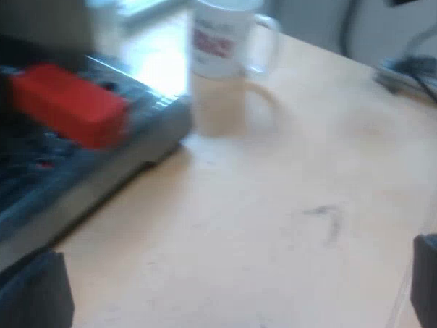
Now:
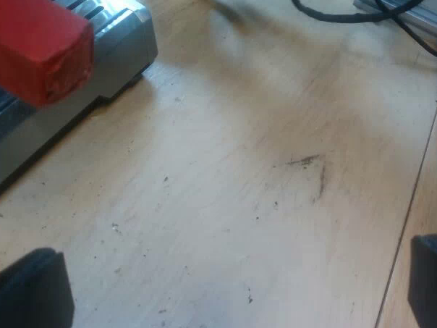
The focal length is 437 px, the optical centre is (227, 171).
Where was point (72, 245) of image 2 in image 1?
[118, 277]
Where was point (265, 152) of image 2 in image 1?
[283, 203]
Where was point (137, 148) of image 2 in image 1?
[174, 202]
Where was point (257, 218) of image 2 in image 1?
[274, 257]
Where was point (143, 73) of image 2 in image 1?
[182, 143]
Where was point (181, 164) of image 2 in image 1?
[210, 214]
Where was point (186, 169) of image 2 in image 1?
[213, 218]
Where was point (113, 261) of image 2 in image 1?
[150, 290]
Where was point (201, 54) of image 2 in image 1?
[231, 126]
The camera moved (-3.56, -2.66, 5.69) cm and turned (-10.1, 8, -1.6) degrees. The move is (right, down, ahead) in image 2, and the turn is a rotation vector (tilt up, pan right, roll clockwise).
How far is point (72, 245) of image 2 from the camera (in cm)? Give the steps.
Match in image 1: (118, 277)
Lens distortion: small
Without the rotation = (118, 277) rotated by (10.1, -8, 1.6) degrees = (52, 197)
Disparity in y = 197 - 245 = -48 px
Pixels from centre = 197 - 171 = 26 px
Depth = (focal length * move down - pixels from centre * move ahead) / disparity = (437 * (-2.66) - 26 * 5.69) / (-48) = (-1162.42 - 147.94) / (-48) = -1310.36 / (-48) = 27.3 cm
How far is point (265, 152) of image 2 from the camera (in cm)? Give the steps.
Match in image 1: (283, 203)
Lens distortion: small
Without the rotation = (283, 203) rotated by (10.1, -8, 1.6) degrees = (222, 126)
Disparity in x = 222 - 265 = -43 px
Pixels from centre = 222 - 227 = -5 px
Depth = (focal length * move right - pixels from centre * move ahead) / disparity = (437 * (-3.56) - (-5) * 5.69) / (-43) = (-1555.72 - (-28.45)) / (-43) = -1527.27 / (-43) = 35.5 cm
